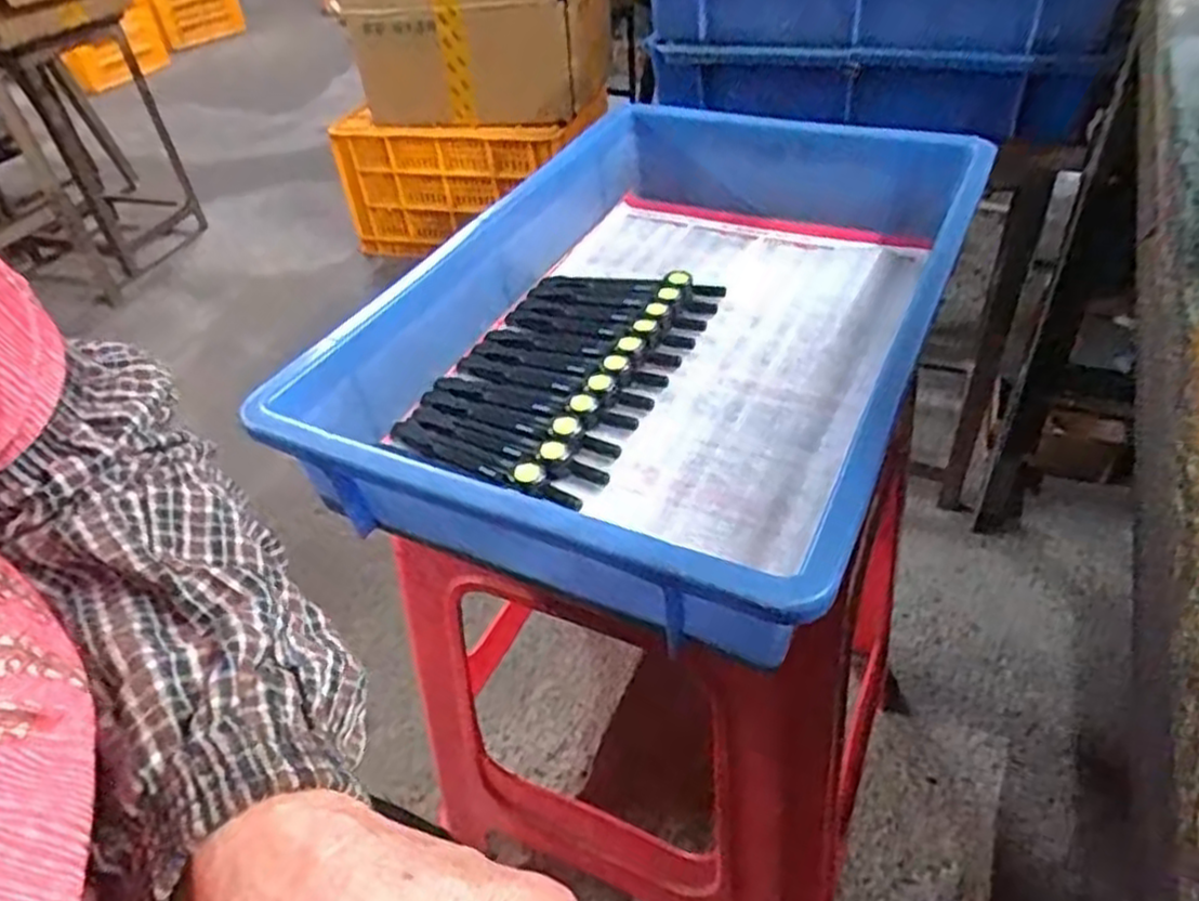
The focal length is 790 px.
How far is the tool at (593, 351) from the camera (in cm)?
50.7
